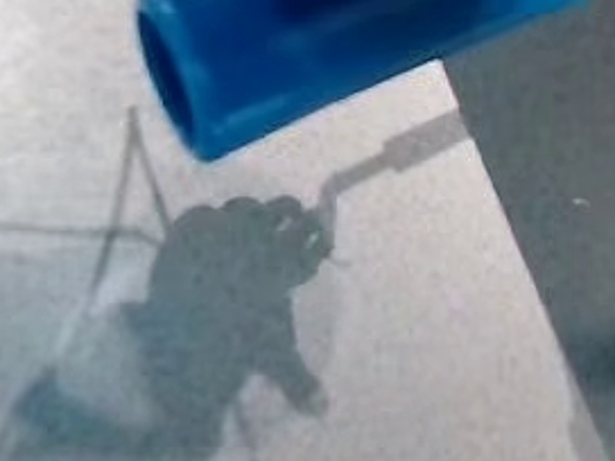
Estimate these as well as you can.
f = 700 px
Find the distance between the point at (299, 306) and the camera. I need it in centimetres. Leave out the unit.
45.8

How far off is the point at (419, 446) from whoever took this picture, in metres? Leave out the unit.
0.475

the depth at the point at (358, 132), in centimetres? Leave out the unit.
47.8

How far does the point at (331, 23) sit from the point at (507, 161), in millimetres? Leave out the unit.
391

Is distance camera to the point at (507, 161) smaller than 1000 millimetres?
Yes

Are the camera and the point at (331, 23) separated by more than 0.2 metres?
No

